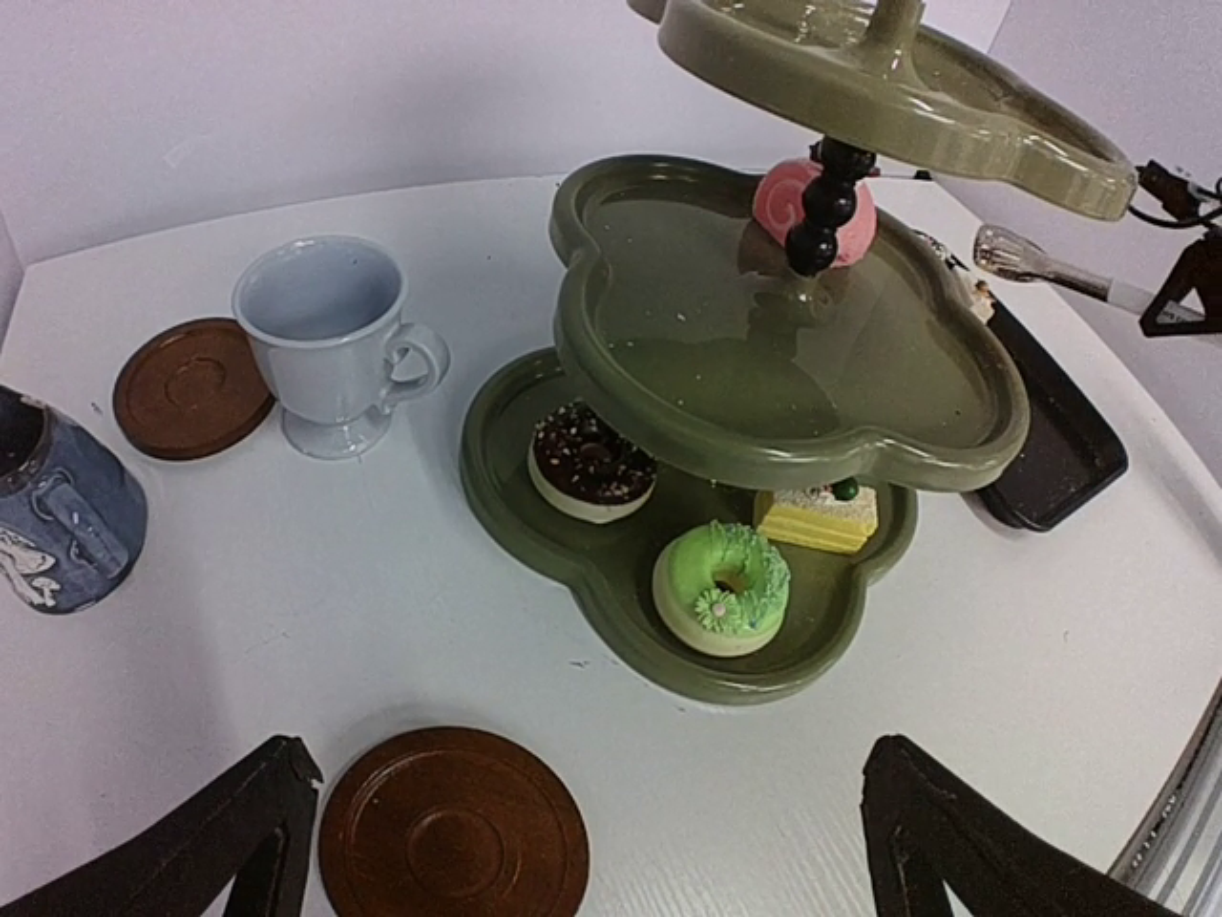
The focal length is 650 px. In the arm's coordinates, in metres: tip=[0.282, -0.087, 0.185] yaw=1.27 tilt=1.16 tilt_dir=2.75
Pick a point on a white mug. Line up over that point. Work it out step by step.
White mug: at (319, 300)
Spot straight below the gripper: (505, 859)
Offset right in the picture ≈ -0.125 m
Offset up in the picture ≈ 0.246 m
Picture right, in the arm's axes = (cos(yaw), sin(yaw)) = (cos(1.27), sin(1.27)) = (0.296, 0.955)
Picture up, in the arm's axes = (-sin(yaw), cos(yaw)) = (-0.955, 0.296)
Move = offset right * picture right + offset up * picture up = -0.125 * (0.296, 0.955) + 0.246 * (-0.955, 0.296) = (-0.272, -0.047) m
Goal = tip + move = (0.282, -0.087) + (-0.272, -0.047) = (0.010, -0.134) m
Distance to move = sqrt((-0.272)^2 + (-0.047)^2) = 0.276 m
Lined up already (within 0.02 m)? 0.276 >= 0.02, so no
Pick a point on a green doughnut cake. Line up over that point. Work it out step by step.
Green doughnut cake: at (718, 577)
Spot straight below the gripper: (505, 859)
Offset right in the picture ≈ 0.095 m
Offset up in the picture ≈ 0.135 m
Picture right, in the arm's axes = (cos(yaw), sin(yaw)) = (cos(1.27), sin(1.27)) = (0.296, 0.955)
Picture up, in the arm's axes = (-sin(yaw), cos(yaw)) = (-0.955, 0.296)
Move = offset right * picture right + offset up * picture up = 0.095 * (0.296, 0.955) + 0.135 * (-0.955, 0.296) = (-0.101, 0.131) m
Goal = tip + move = (0.282, -0.087) + (-0.101, 0.131) = (0.181, 0.044) m
Distance to move = sqrt((-0.101)^2 + 0.131^2) = 0.165 m
Lined up already (within 0.02 m)? 0.165 >= 0.02, so no
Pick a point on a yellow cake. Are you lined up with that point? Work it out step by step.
Yellow cake: at (821, 520)
Spot straight below the gripper: (505, 859)
Offset right in the picture ≈ 0.157 m
Offset up in the picture ≈ 0.169 m
Picture right, in the arm's axes = (cos(yaw), sin(yaw)) = (cos(1.27), sin(1.27)) = (0.296, 0.955)
Picture up, in the arm's axes = (-sin(yaw), cos(yaw)) = (-0.955, 0.296)
Move = offset right * picture right + offset up * picture up = 0.157 * (0.296, 0.955) + 0.169 * (-0.955, 0.296) = (-0.115, 0.200) m
Goal = tip + move = (0.282, -0.087) + (-0.115, 0.200) = (0.167, 0.113) m
Distance to move = sqrt((-0.115)^2 + 0.200^2) = 0.231 m
Lined up (within 0.02 m)? 0.231 >= 0.02, so no
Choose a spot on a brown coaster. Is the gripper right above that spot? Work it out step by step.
Brown coaster: at (193, 396)
Spot straight below the gripper: (505, 859)
Offset right in the picture ≈ -0.209 m
Offset up in the picture ≈ 0.223 m
Picture right, in the arm's axes = (cos(yaw), sin(yaw)) = (cos(1.27), sin(1.27)) = (0.296, 0.955)
Picture up, in the arm's axes = (-sin(yaw), cos(yaw)) = (-0.955, 0.296)
Move = offset right * picture right + offset up * picture up = -0.209 * (0.296, 0.955) + 0.223 * (-0.955, 0.296) = (-0.275, -0.134) m
Goal = tip + move = (0.282, -0.087) + (-0.275, -0.134) = (0.007, -0.221) m
Distance to move = sqrt((-0.275)^2 + (-0.134)^2) = 0.306 m
Lined up (within 0.02 m)? 0.306 >= 0.02, so no
